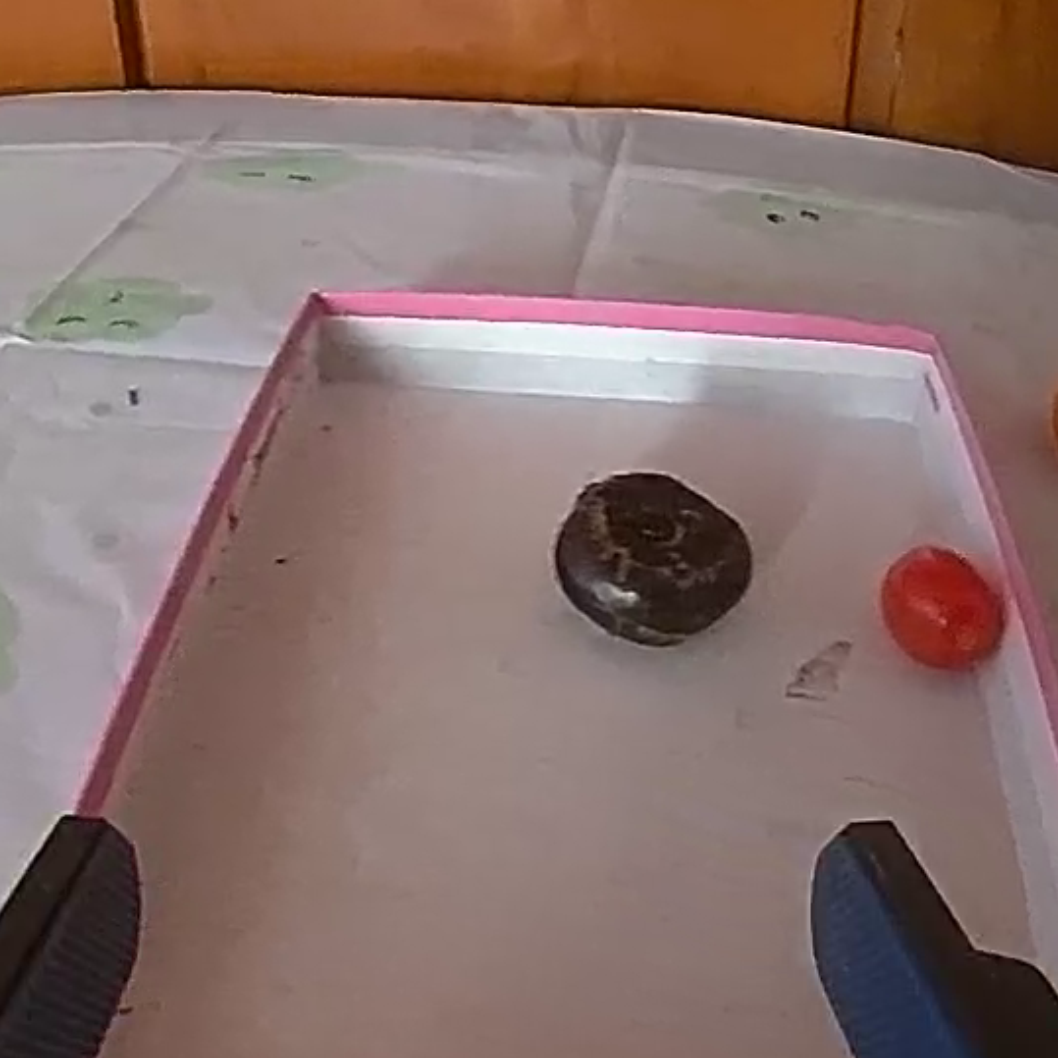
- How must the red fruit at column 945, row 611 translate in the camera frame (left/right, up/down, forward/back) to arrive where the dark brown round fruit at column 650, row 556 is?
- left by 6.8 cm / up by 1.3 cm / forward by 1.0 cm
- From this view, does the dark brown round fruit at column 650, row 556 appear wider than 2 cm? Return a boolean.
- true
